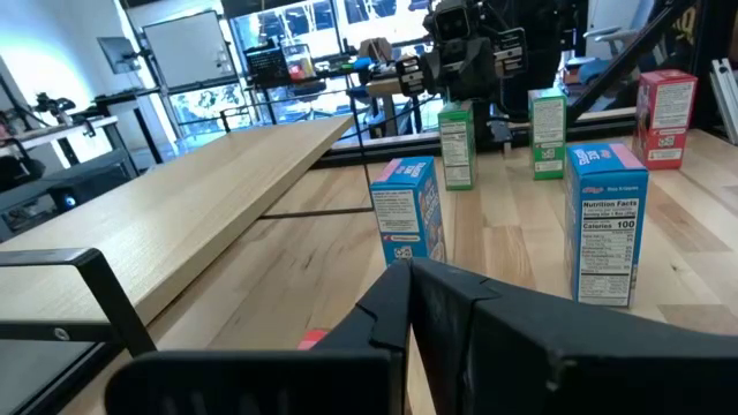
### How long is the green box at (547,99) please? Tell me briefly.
Best guess, 5.0 inches.

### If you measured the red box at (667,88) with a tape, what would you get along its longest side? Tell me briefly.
Probably 5.0 inches.

